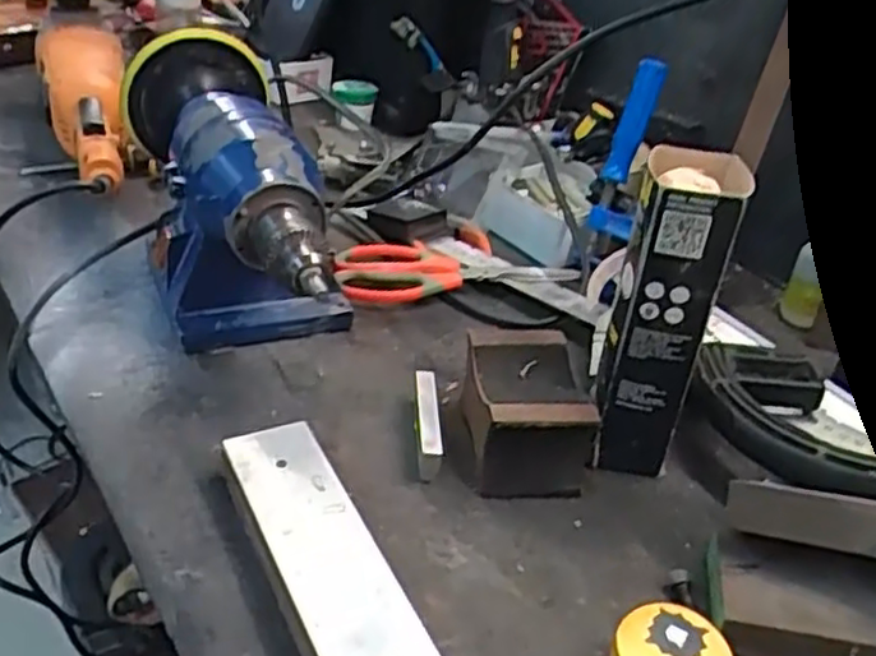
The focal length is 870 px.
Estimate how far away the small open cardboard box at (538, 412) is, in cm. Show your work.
Opposite edges: (529, 329), (529, 496)
Real size across the view ~ 10.5 cm
Size in the image = 496 - 329 = 167 px
Distance = focal length * real size / size in the image = 870 * 10.5 / 167 = 54.7 cm
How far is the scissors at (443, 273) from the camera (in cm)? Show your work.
Opposite edges: (335, 279), (574, 270)
Real size across the view ~ 19.7 cm
Size in the image = sqrt((574 - 335)**2 + (279 - 270)**2) = 239 px
Distance = focal length * real size / size in the image = 870 * 19.7 / 239 = 71.7 cm
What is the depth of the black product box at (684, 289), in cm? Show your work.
Opposite edges: (709, 150), (602, 470)
Real size across the view ~ 20.2 cm
Size in the image = sqrt((709 - 602)**2 + (470 - 150)**2) = 337 px
Distance = focal length * real size / size in the image = 870 * 20.2 / 337 = 52.1 cm
